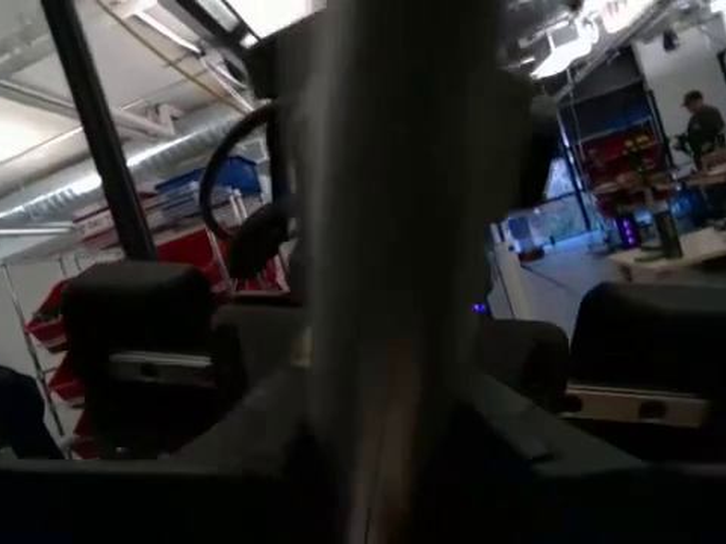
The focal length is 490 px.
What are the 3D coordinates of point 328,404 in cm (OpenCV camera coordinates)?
(-0.5, 1.9, 7.2)

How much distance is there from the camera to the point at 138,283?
150 mm

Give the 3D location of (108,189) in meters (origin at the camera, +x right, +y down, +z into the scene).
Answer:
(-0.349, -0.113, 0.642)

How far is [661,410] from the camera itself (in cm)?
14.5

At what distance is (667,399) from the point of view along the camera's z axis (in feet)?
0.47

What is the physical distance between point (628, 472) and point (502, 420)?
0.089 feet

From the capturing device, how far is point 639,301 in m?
0.15

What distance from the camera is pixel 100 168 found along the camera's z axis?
0.64m

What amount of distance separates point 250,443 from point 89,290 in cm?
11.4

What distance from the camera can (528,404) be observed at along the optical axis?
0.08 meters

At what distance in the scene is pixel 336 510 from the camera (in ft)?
0.24

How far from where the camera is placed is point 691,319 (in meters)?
0.14

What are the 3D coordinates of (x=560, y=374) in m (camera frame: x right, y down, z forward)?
(0.053, 0.028, 0.136)

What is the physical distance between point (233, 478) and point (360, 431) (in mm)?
38

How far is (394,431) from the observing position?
0.07m
